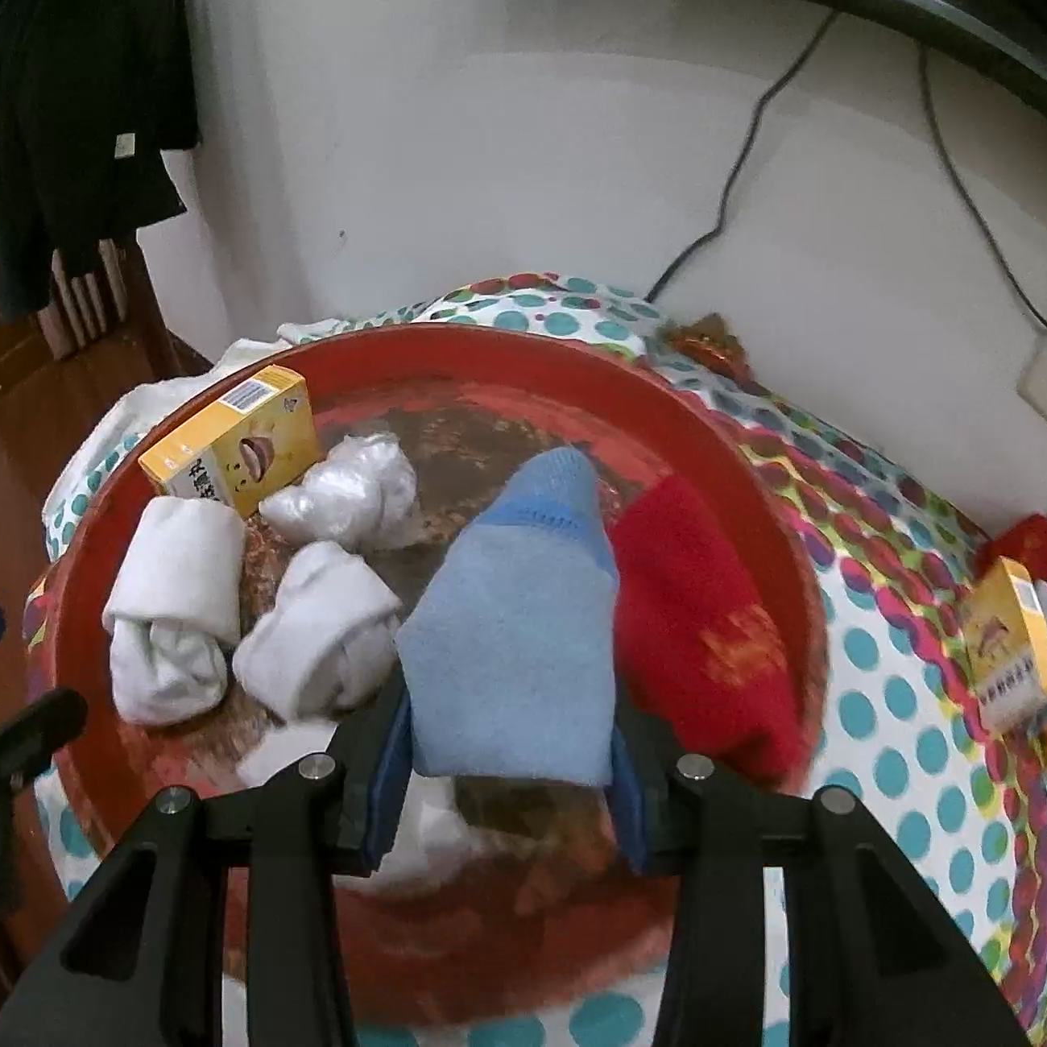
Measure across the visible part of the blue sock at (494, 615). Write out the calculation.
Physical span ≈ 3.9 cm
Edge pixels: (412, 614), (612, 617)
Span in pixels = sqrt((612 - 412)^2 + (617 - 614)^2) = 200 px
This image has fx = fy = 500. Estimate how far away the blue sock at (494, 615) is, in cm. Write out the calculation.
Distance from the camera = focal length * physical span / span in pixels = 500 * 3.9 / 200 = 9.8 cm
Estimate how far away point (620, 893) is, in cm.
13.2
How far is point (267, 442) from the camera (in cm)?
21.4
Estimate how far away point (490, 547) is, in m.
0.097
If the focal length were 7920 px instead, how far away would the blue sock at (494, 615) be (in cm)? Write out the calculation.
Distance from the camera = focal length * physical span / span in pixels = 7920 * 3.9 / 200 = 154.4 cm
